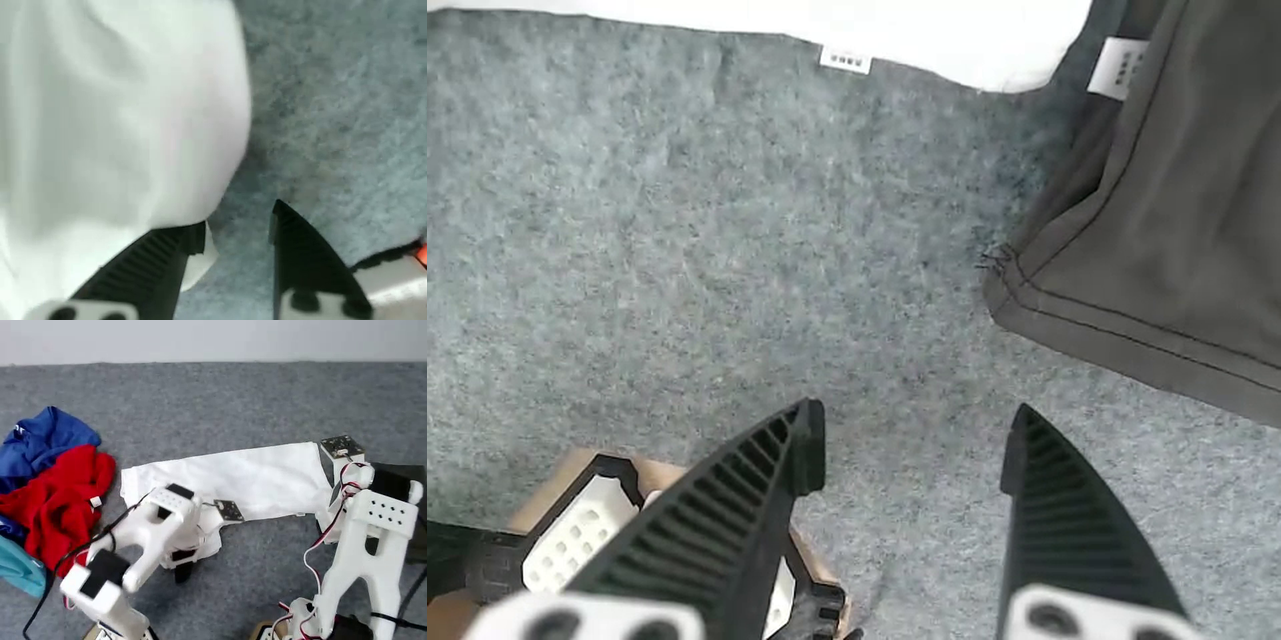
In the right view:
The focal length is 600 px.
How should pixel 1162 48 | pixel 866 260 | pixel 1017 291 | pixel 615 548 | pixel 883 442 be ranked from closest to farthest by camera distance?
pixel 615 548 → pixel 1162 48 → pixel 1017 291 → pixel 866 260 → pixel 883 442

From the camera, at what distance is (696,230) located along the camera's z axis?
0.653 feet

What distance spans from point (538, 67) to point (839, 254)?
106 mm

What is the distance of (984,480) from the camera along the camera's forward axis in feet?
0.793

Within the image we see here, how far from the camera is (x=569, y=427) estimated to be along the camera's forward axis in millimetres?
233

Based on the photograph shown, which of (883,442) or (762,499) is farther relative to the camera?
(883,442)

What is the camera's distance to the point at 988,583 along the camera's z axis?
10.46 inches

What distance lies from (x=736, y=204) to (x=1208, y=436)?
0.643ft

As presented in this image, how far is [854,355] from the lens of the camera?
21.8 cm

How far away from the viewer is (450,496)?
24.8 cm

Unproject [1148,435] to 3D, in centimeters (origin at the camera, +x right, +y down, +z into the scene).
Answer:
(10.8, 4.4, 23.2)

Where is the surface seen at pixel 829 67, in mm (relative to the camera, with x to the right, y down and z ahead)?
(-11, -75, 178)

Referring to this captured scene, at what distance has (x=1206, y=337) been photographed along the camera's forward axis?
18.7 centimetres

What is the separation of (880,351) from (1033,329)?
59 millimetres

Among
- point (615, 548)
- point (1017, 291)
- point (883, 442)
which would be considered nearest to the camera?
point (615, 548)

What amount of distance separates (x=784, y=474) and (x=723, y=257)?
107mm

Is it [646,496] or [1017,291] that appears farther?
[646,496]

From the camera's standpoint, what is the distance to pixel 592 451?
0.237m

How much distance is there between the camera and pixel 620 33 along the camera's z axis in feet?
0.573

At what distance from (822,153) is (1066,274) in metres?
0.082

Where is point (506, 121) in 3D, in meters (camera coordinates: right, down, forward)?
(-0.111, -0.062, 0.185)

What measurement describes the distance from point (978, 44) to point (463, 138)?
6.30 inches
